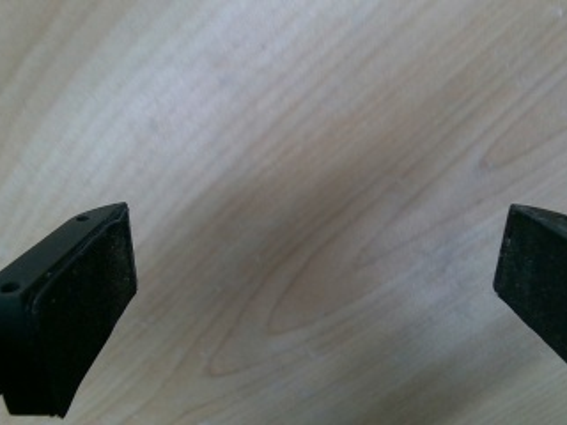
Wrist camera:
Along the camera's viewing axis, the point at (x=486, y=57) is 0.115 metres out.
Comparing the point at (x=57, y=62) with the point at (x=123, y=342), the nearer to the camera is the point at (x=57, y=62).
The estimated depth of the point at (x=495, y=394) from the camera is 0.139 metres.
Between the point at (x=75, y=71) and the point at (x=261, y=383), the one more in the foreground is the point at (x=75, y=71).
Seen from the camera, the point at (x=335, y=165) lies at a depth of 0.123 metres.
